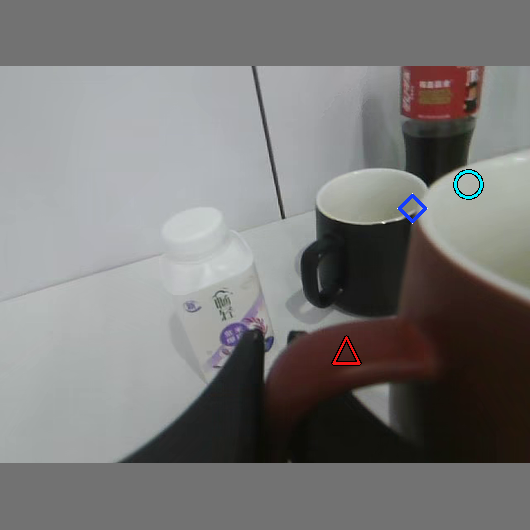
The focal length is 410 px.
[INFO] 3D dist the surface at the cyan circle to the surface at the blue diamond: 19.8 centimetres
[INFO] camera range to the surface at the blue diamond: 29.4 centimetres
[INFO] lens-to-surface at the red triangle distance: 7.7 centimetres
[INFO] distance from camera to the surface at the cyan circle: 10.4 centimetres
